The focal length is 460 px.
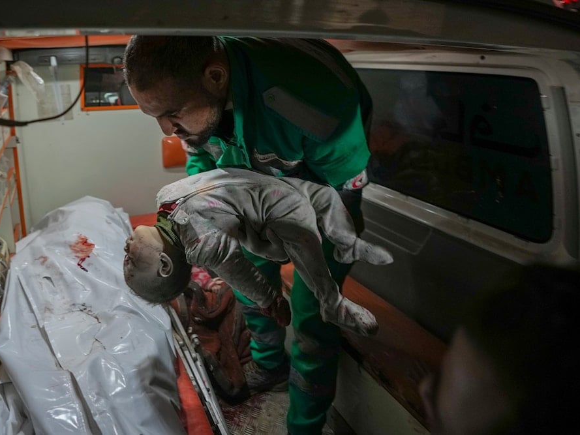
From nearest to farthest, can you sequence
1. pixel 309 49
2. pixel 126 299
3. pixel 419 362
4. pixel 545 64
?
pixel 309 49 → pixel 545 64 → pixel 419 362 → pixel 126 299

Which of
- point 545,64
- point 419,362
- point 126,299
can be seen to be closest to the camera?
point 545,64

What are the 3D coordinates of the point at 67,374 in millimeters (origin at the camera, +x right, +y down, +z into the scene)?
(-688, 486, 1397)

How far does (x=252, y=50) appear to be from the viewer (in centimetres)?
81

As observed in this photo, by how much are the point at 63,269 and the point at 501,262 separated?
5.10 feet

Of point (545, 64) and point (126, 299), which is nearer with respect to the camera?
point (545, 64)

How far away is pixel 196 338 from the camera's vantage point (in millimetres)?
1613

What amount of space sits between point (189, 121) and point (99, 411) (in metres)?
1.00

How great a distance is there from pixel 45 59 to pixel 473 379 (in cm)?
205

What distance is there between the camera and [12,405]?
4.37 ft

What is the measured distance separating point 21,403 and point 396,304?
1.26 metres

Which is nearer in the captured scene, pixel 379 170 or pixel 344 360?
pixel 344 360

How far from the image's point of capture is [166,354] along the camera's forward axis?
154 centimetres

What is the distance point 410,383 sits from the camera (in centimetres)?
126

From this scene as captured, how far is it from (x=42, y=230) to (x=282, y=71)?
1.65 metres

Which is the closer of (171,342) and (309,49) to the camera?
(309,49)

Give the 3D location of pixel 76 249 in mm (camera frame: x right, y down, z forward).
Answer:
(-875, 131, 1848)

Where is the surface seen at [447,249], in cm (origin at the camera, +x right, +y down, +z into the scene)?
(53, 11, 156)

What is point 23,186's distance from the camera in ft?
6.94

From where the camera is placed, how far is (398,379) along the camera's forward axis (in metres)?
1.29

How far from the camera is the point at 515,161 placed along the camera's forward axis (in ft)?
4.37

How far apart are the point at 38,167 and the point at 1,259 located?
0.44 metres

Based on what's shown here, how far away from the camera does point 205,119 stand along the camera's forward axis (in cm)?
80
